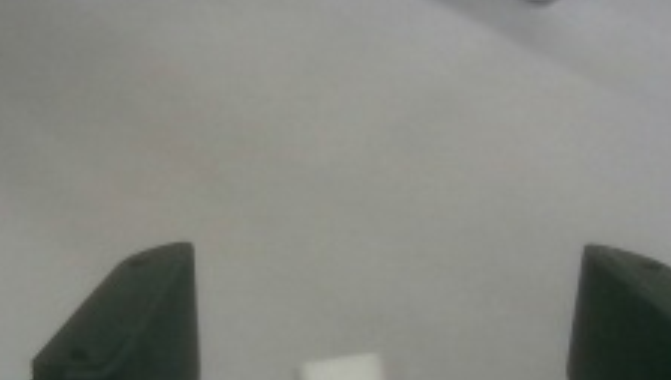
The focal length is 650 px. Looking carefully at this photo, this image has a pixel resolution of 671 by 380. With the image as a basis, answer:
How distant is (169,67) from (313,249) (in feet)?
0.318

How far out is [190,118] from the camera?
0.219 meters

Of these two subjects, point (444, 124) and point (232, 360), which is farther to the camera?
point (444, 124)

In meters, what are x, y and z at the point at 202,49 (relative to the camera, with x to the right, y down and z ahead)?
(-0.049, -0.051, 0.243)

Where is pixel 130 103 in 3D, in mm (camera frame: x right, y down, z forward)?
(-71, -30, 225)

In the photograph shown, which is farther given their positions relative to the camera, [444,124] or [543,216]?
[444,124]

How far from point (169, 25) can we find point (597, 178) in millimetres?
164

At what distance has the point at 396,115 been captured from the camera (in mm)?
217

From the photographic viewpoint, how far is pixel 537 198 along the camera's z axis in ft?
0.633

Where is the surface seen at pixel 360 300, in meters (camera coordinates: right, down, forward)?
(0.007, 0.030, 0.171)

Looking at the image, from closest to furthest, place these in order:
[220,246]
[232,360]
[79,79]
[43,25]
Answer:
[232,360]
[220,246]
[79,79]
[43,25]

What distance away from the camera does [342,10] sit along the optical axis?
0.255 metres

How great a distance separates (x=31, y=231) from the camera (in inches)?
7.48

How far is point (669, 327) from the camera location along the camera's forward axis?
7.6 centimetres

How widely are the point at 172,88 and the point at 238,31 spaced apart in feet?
0.122

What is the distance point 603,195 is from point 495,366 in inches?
2.64

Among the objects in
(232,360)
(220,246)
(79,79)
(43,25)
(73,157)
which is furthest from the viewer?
(43,25)

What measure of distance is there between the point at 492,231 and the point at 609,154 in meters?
0.050

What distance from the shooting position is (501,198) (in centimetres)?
19.3

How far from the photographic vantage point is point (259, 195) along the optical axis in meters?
0.196

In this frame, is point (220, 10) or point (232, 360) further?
point (220, 10)

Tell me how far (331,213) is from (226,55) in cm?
8.4

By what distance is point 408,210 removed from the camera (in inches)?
7.51
